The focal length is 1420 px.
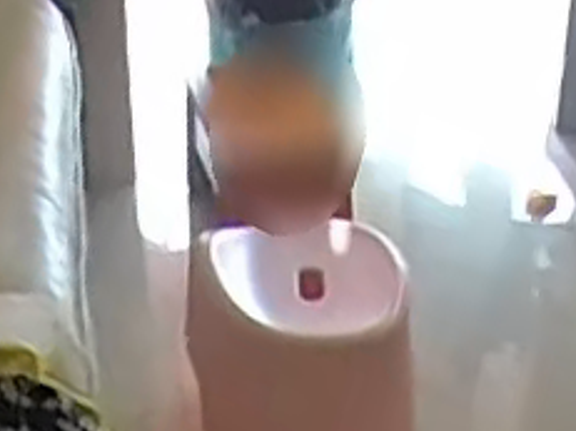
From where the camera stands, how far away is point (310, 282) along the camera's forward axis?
1402 millimetres

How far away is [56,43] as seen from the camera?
1.527 m

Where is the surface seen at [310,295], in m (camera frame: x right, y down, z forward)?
(0.022, 0.079, 1.394)

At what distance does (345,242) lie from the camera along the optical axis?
1441mm

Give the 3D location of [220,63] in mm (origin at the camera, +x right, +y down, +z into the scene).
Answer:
(-90, -203, 1908)

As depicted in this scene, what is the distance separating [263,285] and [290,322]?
0.050m

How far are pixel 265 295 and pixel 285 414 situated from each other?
0.383 ft

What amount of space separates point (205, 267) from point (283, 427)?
0.171m

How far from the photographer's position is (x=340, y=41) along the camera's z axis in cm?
183.6

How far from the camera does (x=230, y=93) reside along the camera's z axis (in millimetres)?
1859

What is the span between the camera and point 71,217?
1.179 meters

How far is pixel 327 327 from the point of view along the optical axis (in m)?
1.345

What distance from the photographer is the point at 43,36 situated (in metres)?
1.516

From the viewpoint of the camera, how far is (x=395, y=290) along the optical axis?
1410mm

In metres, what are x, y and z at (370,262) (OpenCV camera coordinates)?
(0.083, 0.048, 1.438)
